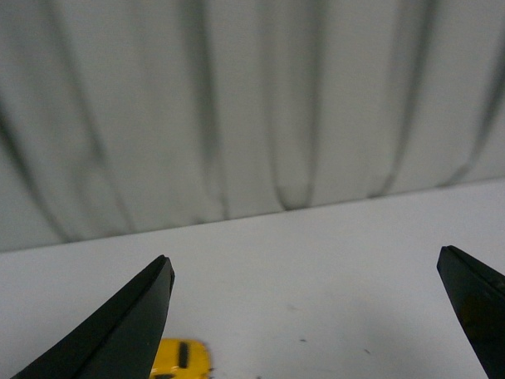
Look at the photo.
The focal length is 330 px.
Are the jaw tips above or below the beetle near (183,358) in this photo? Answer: above
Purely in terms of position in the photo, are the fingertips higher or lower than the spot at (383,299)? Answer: higher
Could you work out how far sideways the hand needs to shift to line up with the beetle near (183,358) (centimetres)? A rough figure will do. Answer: left: 9 cm
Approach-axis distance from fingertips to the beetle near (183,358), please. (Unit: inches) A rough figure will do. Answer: 5 in
